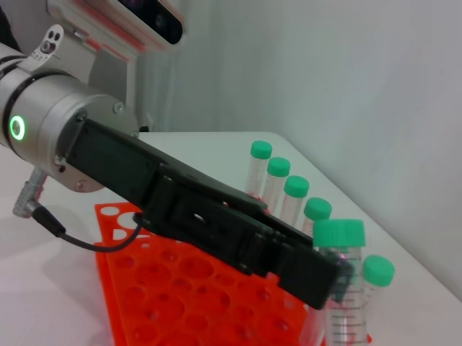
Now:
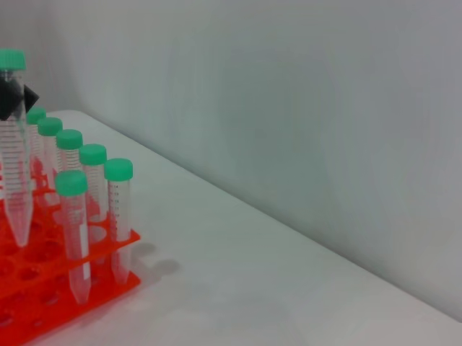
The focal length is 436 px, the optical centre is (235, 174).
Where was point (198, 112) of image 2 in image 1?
[426, 184]
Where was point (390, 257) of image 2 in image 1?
out of view
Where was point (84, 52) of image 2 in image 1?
[303, 83]
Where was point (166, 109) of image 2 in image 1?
[383, 166]
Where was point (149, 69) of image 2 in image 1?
[377, 121]
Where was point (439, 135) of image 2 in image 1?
out of view
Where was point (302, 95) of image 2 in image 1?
out of view
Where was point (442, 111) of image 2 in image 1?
out of view
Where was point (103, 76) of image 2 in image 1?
[318, 111]
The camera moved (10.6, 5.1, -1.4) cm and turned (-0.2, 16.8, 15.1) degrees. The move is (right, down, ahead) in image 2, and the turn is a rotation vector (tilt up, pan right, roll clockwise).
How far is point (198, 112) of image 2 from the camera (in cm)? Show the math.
Match in image 1: (426, 184)
Lens distortion: small
With the camera's turn undone = (426, 184) rotated by (0.2, -16.8, -15.1) degrees = (285, 152)
Parallax in x = 285 - 198 = 87 px
Pixels from centre = 285 - 235 = 50 px
Depth = (focal length * move right - pixels from centre * move ahead) / parallax = (436 * 10.6 - 50 * (-1.4)) / 87 = (4621.6 - (-70)) / 87 = 4691.6 / 87 = 53.9 cm
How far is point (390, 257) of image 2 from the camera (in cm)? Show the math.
Match in image 1: out of view, so can't triangulate
Depth: about 41.6 cm
